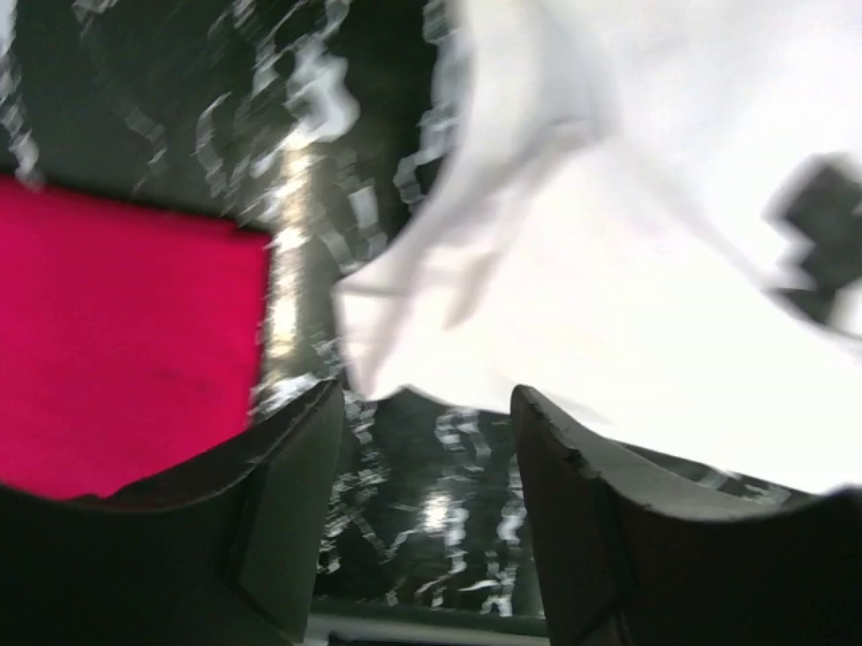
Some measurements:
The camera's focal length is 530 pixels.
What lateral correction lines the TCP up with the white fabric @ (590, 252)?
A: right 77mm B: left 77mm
A
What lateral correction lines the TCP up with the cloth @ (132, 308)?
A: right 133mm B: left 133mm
B
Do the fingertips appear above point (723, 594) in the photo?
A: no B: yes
B
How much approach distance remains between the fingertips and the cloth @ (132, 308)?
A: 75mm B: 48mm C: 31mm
A
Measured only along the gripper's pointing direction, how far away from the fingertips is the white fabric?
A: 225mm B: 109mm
B
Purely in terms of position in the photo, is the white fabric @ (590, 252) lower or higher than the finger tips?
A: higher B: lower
A
